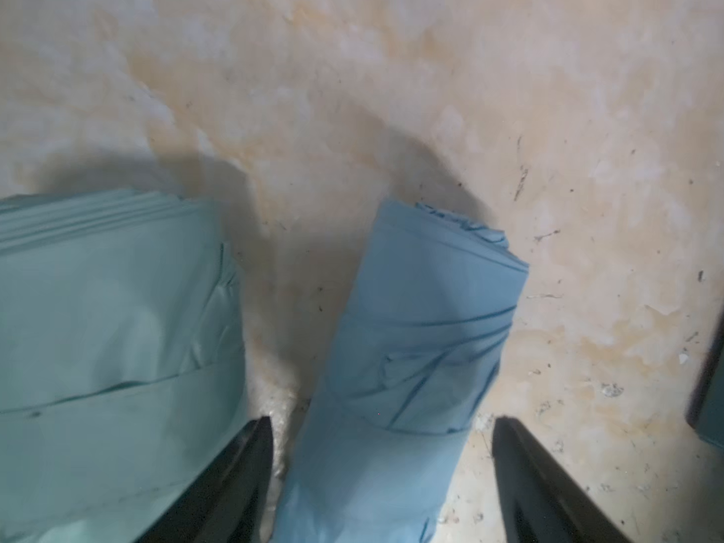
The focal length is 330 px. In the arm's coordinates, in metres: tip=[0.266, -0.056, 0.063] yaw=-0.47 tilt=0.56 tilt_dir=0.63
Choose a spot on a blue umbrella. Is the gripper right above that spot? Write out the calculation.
Blue umbrella: at (418, 328)
Where the gripper would land: (385, 425)
Gap right in the picture ≈ 0.010 m
Gap up in the picture ≈ 0.027 m
Picture right, in the arm's axes = (cos(yaw), sin(yaw)) = (cos(-0.47), sin(-0.47)) = (0.892, -0.453)
Picture up, in the arm's axes = (-sin(yaw), cos(yaw)) = (0.453, 0.892)
Move = gap right × picture right + gap up × picture up = 0.010 × (0.892, -0.453) + 0.027 × (0.453, 0.892) = (0.021, 0.020) m
Goal = tip + move = (0.266, -0.056) + (0.021, 0.020) = (0.287, -0.036) m
Length of the move = √(0.021² + 0.020²) = 0.029 m
Lined up (within 0.02 m)? 0.029 ≥ 0.02, so no
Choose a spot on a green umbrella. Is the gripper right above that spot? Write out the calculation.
Green umbrella: at (93, 334)
Where the gripper would land: (385, 425)
Gap right in the picture ≈ -0.082 m
Gap up in the picture ≈ 0.028 m
Picture right, in the arm's axes = (cos(yaw), sin(yaw)) = (cos(-0.47), sin(-0.47)) = (0.892, -0.453)
Picture up, in the arm's axes = (-sin(yaw), cos(yaw)) = (0.453, 0.892)
Move = gap right × picture right + gap up × picture up = -0.082 × (0.892, -0.453) + 0.028 × (0.453, 0.892) = (-0.060, 0.062) m
Goal = tip + move = (0.266, -0.056) + (-0.060, 0.062) = (0.206, 0.006) m
Length of the move = √((-0.060)² + 0.062²) = 0.086 m
Lined up (within 0.02 m)? 0.086 ≥ 0.02, so no
